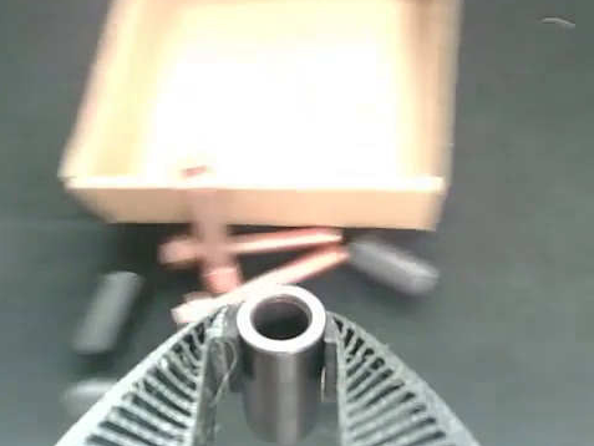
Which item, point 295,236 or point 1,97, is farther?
point 1,97

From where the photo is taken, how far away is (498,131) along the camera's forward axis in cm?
27.5

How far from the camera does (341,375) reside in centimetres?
10.7

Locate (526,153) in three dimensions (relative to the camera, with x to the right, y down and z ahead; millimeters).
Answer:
(110, -33, 268)

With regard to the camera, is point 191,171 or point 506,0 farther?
point 506,0

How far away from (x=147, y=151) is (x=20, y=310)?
0.099 metres

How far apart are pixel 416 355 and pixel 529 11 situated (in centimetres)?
19.5

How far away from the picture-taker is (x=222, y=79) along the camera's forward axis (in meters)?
0.306

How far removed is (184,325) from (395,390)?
168 millimetres

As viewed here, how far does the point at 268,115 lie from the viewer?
0.292m

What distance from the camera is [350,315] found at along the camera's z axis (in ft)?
0.810

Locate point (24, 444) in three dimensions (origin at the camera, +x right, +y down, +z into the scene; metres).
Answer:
(-0.118, 0.096, 0.244)

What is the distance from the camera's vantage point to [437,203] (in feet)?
0.866

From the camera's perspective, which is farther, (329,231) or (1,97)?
(1,97)

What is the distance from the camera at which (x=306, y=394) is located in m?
0.127

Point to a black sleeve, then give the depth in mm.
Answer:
(282, 374), 120 mm

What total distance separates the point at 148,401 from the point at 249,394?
3.5cm

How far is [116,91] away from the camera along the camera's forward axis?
0.283 meters

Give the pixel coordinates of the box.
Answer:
(258, 199)
